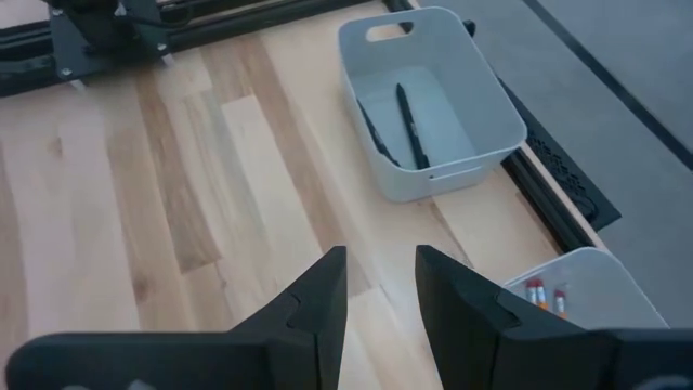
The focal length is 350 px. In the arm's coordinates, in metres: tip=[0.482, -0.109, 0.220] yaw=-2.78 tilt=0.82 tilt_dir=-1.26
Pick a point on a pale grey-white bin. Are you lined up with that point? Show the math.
Pale grey-white bin: pixel (470, 125)
Spot straight below the gripper: (346, 331)
Gap right in the image ≈ 0.142 m
Gap up in the image ≈ 0.223 m
Image right, in the arm's axes = (cos(yaw), sin(yaw)) = (cos(-2.78), sin(-2.78)) = (-0.935, -0.354)
Image up, in the arm's axes = (-sin(yaw), cos(yaw)) = (0.354, -0.935)
Move = gap right × image right + gap up × image up = 0.142 × (-0.935, -0.354) + 0.223 × (0.354, -0.935) = (-0.054, -0.259) m
New position = tip + move = (0.482, -0.109) + (-0.054, -0.259) = (0.428, -0.368) m
Length of the move = √((-0.054)² + (-0.259)²) = 0.265 m
Lined up (within 0.02 m)? 0.265 ≥ 0.02, so no
